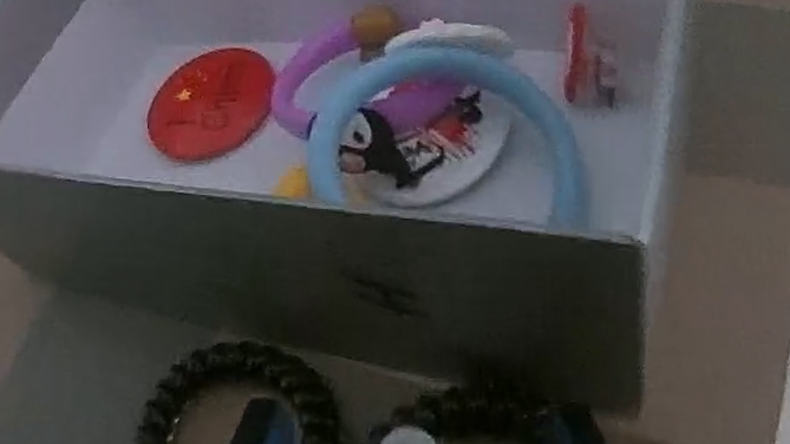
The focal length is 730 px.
If the red disc at x=214, y=100 and the box at x=24, y=138 were each laid flat in a case, which would need the shorter case, the box at x=24, y=138 or the red disc at x=214, y=100?
The red disc

The red disc at x=214, y=100 is bigger than the box at x=24, y=138 in real life: false or true?
False

